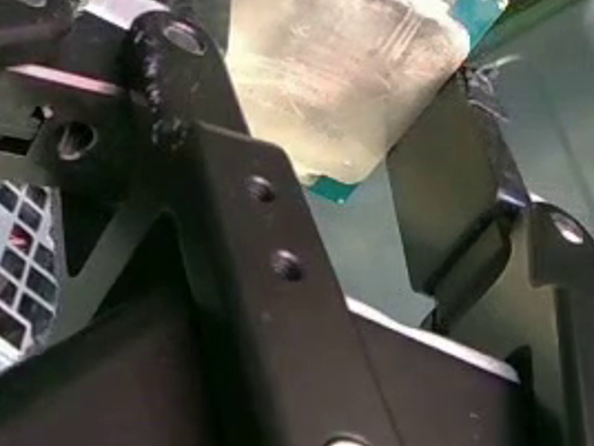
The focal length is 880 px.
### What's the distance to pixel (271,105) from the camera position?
15.1 cm

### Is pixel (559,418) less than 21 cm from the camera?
Yes

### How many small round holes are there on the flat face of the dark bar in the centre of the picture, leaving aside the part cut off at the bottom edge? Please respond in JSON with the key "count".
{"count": 2}

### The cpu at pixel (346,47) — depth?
14.3 cm

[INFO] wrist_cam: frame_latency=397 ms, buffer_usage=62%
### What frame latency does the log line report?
397 ms

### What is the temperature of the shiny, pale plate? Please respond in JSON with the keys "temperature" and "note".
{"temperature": null, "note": "The temperature cannot be determined from a photograph."}

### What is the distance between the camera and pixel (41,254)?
35.3 cm

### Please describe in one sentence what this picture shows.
The picture is a close-up view of dark mechanical parts in front of a shiny, pale plate with teal edges, with a white lattice visible at the left.

